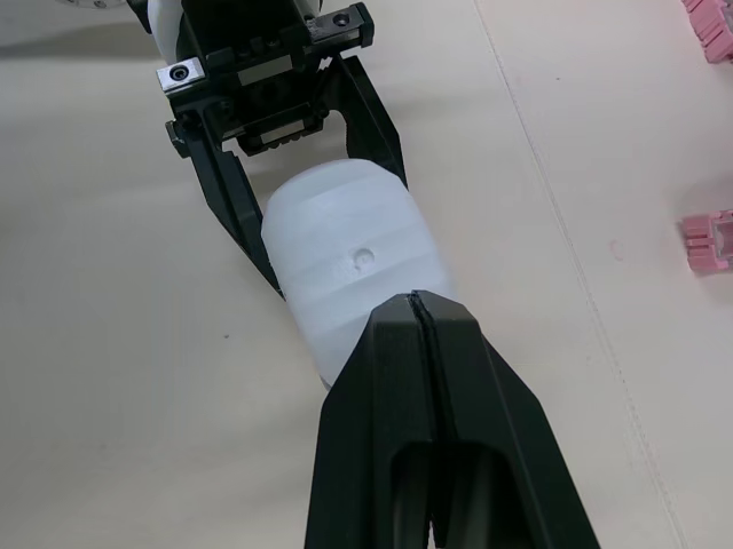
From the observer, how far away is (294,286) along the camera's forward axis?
4.62 inches

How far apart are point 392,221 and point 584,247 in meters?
0.17

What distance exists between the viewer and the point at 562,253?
24.6cm

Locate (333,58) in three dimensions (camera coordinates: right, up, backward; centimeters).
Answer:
(-1.3, 8.1, -16.5)

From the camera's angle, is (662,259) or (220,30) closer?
(220,30)

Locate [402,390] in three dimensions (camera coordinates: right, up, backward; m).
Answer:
(0.005, -0.016, -0.063)

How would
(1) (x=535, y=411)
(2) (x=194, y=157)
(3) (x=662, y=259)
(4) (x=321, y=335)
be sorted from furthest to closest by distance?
(3) (x=662, y=259) > (2) (x=194, y=157) > (4) (x=321, y=335) > (1) (x=535, y=411)

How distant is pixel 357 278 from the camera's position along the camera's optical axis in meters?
0.11

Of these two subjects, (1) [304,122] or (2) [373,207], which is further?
(1) [304,122]

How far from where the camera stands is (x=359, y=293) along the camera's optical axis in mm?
111

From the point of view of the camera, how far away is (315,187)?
0.12 meters

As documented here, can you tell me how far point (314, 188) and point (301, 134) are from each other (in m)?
0.08

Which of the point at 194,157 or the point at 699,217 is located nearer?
the point at 194,157

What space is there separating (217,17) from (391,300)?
10.9 centimetres

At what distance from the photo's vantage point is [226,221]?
0.15m

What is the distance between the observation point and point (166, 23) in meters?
0.15

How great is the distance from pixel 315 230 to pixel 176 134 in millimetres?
78

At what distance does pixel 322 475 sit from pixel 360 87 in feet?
0.45

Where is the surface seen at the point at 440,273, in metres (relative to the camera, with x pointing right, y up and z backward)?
(0.019, 0.001, -0.118)

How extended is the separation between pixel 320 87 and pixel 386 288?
9.8cm

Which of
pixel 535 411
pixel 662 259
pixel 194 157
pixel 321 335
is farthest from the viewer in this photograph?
pixel 662 259

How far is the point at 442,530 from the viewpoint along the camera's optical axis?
6.6cm

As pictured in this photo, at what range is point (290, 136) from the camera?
0.19m
